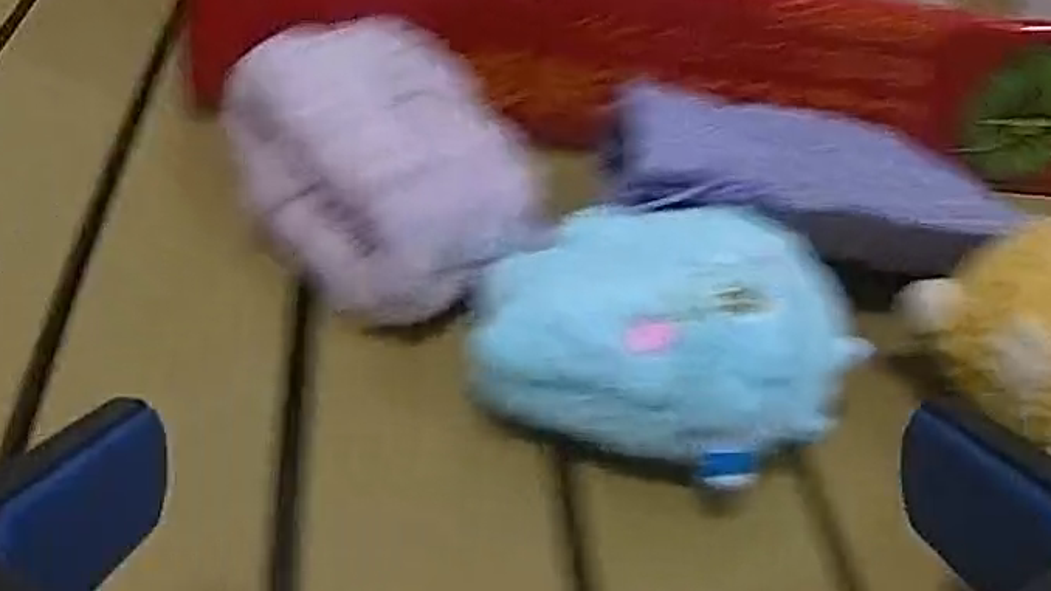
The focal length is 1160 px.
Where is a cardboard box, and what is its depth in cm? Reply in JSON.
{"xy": [552, 24], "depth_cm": 33.9}
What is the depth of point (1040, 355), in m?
0.248
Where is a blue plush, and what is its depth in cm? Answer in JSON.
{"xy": [690, 338], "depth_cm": 23.6}
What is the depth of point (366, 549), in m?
0.214
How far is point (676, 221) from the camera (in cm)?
27.4
